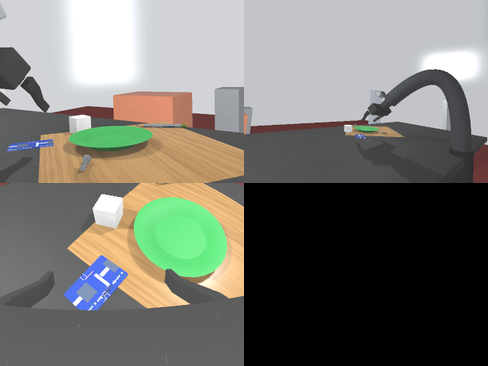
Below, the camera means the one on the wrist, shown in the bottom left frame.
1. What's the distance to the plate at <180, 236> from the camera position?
approximately 0.271 m
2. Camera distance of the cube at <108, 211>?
approximately 0.250 m
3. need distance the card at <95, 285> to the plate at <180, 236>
approximately 0.162 m
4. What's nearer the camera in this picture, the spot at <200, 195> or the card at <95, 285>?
the card at <95, 285>
